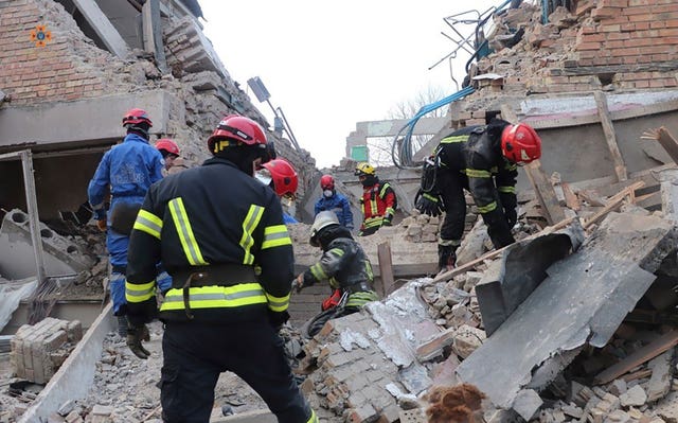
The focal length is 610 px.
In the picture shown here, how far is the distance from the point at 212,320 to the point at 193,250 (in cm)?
31

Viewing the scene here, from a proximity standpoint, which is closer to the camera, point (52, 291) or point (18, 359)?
point (18, 359)

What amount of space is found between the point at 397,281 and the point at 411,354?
7.89 ft

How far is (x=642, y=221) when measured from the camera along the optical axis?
144 inches

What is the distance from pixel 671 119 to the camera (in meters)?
6.41

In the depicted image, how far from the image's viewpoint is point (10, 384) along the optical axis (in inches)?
179

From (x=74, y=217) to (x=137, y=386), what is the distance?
4.98 meters

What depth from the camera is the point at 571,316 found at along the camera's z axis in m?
3.37

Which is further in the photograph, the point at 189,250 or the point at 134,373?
the point at 134,373

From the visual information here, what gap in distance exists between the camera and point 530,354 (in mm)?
3262

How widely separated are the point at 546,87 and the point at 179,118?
4.10 meters

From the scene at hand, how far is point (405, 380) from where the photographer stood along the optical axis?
3.90 metres

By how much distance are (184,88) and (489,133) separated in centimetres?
394

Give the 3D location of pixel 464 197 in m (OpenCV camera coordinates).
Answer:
(1.22, -0.13, 5.92)

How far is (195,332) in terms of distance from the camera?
264 cm

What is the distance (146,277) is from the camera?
279 centimetres

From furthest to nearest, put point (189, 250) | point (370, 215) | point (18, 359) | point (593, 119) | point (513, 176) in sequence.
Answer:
1. point (370, 215)
2. point (593, 119)
3. point (513, 176)
4. point (18, 359)
5. point (189, 250)

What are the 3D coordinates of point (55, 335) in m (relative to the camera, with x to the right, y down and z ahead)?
(-2.18, 0.95, 4.69)

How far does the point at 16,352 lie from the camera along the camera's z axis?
455cm

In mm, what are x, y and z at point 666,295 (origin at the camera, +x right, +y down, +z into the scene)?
(1901, 485, 3535)

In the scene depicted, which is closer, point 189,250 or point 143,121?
point 189,250

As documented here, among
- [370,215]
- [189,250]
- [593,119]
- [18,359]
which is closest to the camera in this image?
[189,250]

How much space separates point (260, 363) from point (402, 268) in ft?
13.3
